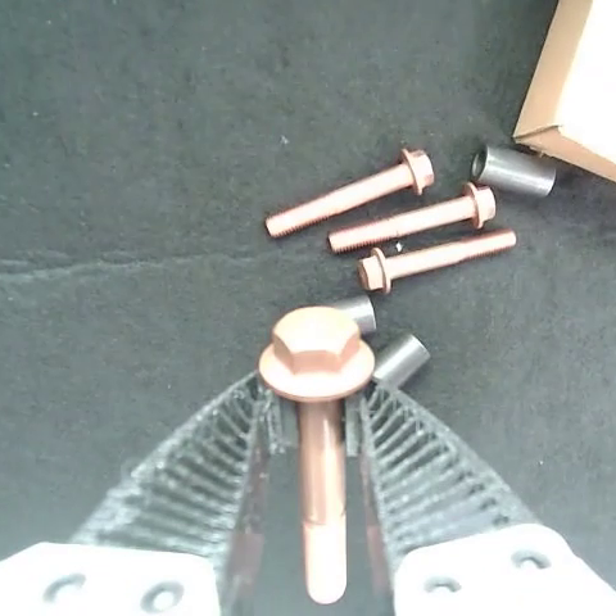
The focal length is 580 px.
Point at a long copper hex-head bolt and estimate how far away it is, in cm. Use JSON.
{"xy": [412, 173], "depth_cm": 23.8}
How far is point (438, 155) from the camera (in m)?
0.247
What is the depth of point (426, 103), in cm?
24.3
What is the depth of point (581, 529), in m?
0.284
